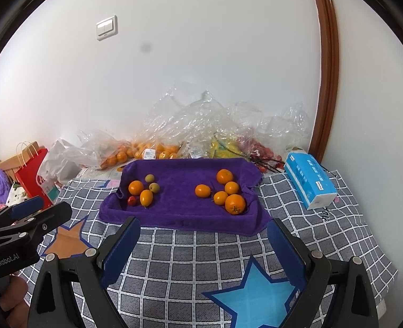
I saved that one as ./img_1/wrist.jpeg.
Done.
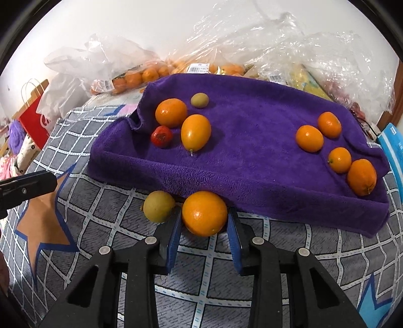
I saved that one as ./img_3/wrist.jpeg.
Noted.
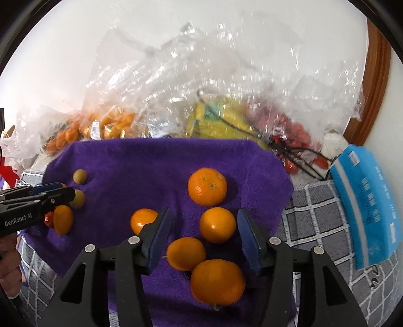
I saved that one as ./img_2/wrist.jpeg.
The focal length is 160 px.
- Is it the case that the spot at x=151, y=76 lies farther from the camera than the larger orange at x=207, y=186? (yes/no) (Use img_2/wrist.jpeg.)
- yes
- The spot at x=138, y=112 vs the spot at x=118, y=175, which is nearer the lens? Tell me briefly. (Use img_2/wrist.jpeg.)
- The spot at x=118, y=175 sits closer.
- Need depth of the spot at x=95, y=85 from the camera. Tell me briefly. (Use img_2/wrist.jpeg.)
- 22.0 cm.
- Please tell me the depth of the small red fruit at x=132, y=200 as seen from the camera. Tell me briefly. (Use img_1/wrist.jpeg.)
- I'd estimate 36.0 cm.
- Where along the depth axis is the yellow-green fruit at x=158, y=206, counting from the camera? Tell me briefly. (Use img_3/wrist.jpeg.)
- That's 11.2 cm.
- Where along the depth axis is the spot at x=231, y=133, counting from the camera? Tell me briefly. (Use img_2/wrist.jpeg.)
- I'd estimate 21.1 cm.
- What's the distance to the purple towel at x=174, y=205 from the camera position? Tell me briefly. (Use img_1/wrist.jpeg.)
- Depth: 37.0 cm.
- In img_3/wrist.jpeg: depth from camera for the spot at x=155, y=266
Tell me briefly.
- About 6.4 cm.
